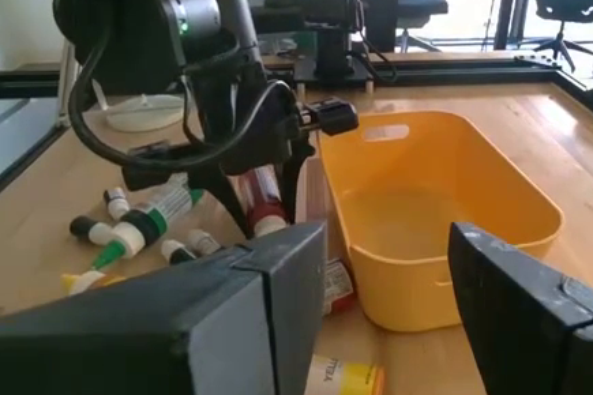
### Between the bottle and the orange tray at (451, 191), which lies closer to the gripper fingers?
The bottle

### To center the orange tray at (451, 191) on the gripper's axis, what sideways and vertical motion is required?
0.087 m right, 0.127 m down

